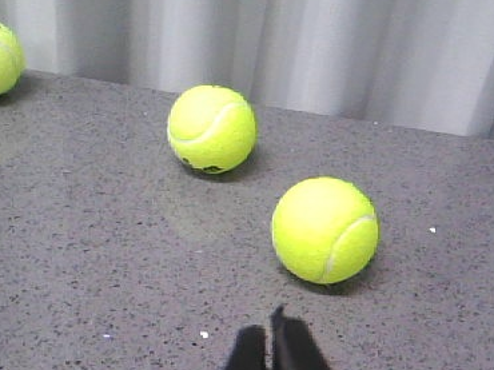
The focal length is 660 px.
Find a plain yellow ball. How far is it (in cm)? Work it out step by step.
Pixel: (323, 219)
Edge pixels: (271, 230), (378, 230)
Apparent span = 378 − 271 = 107 px
True span ≈ 6.5 cm
Distance from the camera = focal length × true span ÷ apparent span = 660 × 6.5 ÷ 107 = 40.1 cm
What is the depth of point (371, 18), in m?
0.60
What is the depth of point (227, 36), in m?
0.61
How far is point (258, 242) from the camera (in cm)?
44.8
